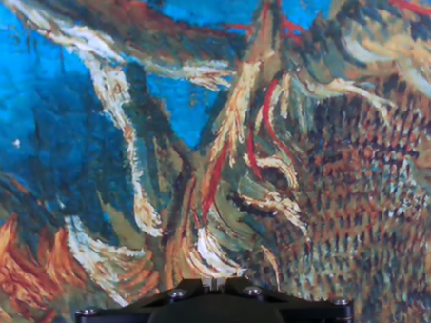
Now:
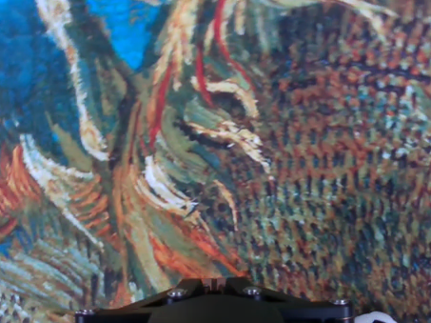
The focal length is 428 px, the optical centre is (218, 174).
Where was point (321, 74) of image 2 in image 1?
[345, 151]
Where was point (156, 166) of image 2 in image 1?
[208, 237]
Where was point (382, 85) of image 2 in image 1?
[387, 159]
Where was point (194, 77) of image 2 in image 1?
[246, 154]
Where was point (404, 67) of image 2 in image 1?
[402, 145]
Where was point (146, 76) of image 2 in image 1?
[202, 154]
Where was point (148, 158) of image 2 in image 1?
[201, 230]
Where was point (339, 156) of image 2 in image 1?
[358, 217]
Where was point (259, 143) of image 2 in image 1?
[298, 210]
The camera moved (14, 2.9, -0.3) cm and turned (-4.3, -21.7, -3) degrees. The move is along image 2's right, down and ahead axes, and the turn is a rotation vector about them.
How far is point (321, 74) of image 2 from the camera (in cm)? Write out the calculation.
Same point in image 1: (345, 151)
Lens distortion: small
Without the rotation = (345, 151) rotated by (4.3, 21.7, 3) degrees = (559, 123)
Shift in x = 559 - 321 = 238 px
Pixels from centre = 559 - 218 = 341 px
Depth = (focal length * move right - pixels from centre * move ahead) / shift = (428 * 14 - 341 * (-0.3)) / 238 = (5992 - (-102.3)) / 238 = 6094.3 / 238 = 25.6 cm
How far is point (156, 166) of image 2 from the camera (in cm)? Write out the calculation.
Same point in image 1: (208, 237)
Lens distortion: small
Without the rotation = (208, 237) rotated by (4.3, 21.7, 3) degrees = (373, 211)
Shift in x = 373 - 156 = 217 px
Pixels from centre = 373 - 218 = 155 px
Depth = (focal length * move right - pixels from centre * move ahead) / shift = (428 * 14 - 155 * (-0.3)) / 217 = (5992 - (-46.5)) / 217 = 6038.5 / 217 = 27.8 cm
